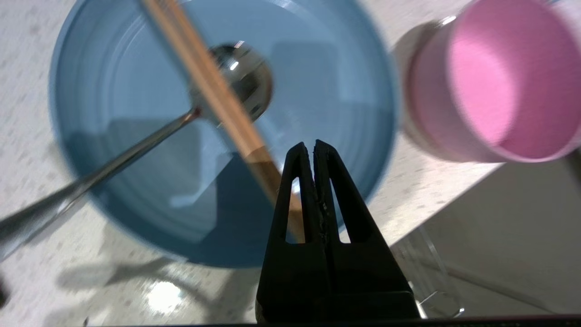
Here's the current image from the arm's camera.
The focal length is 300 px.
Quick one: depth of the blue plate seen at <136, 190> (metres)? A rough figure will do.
0.17 m
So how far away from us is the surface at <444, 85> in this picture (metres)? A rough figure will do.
0.18 m
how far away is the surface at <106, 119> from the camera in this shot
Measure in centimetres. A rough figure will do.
17 cm
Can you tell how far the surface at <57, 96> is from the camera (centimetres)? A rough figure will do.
16 cm
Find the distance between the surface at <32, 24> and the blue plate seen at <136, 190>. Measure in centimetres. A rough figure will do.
12 cm
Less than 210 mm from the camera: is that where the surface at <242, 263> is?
yes
